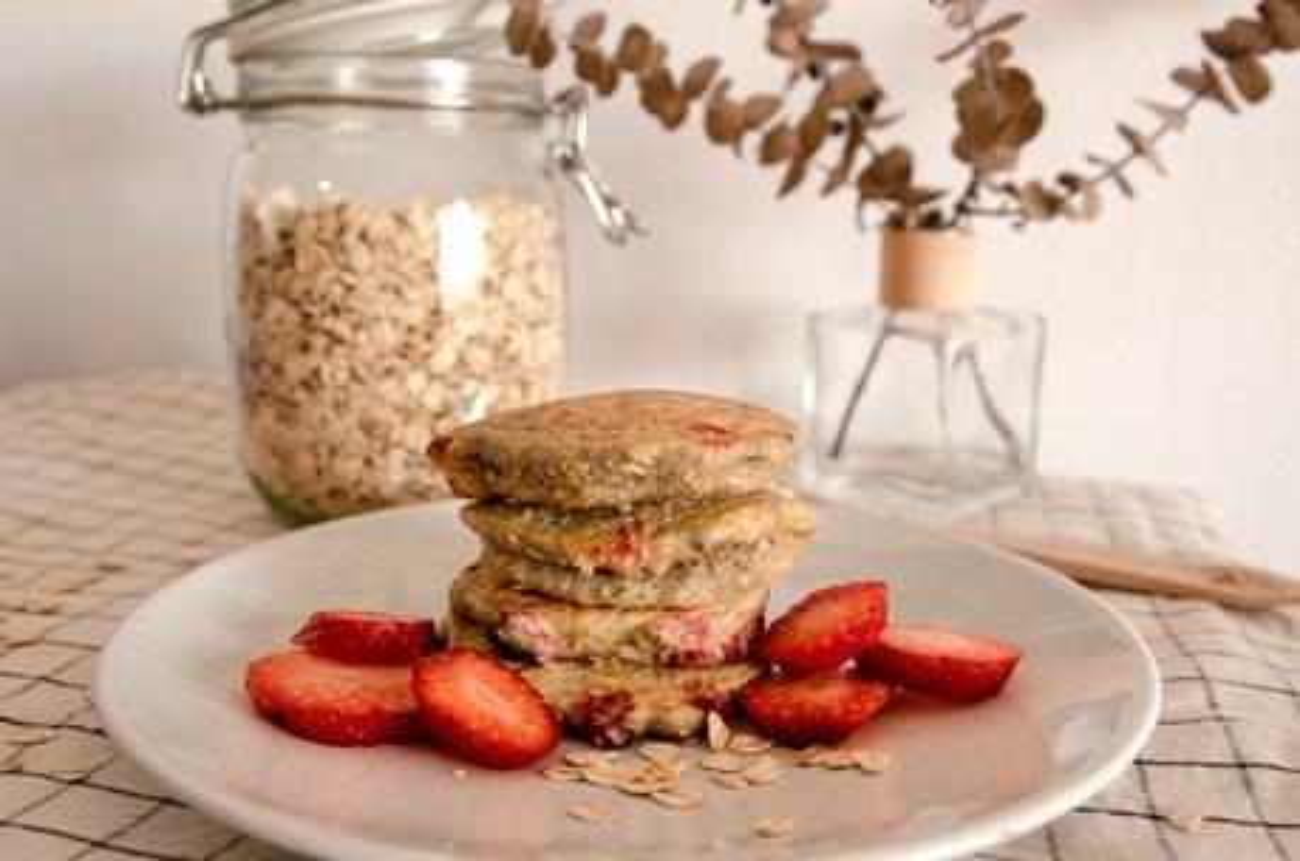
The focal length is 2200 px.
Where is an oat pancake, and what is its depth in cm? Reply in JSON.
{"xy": [618, 448], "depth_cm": 47.5}
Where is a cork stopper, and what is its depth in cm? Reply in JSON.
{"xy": [930, 270], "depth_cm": 71.4}
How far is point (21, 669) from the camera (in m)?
0.531
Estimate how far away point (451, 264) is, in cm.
63.1
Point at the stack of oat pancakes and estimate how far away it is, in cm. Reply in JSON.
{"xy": [624, 550], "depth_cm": 47.5}
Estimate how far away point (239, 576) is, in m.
0.548
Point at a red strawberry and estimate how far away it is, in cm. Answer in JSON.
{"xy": [335, 698], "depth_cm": 46.3}
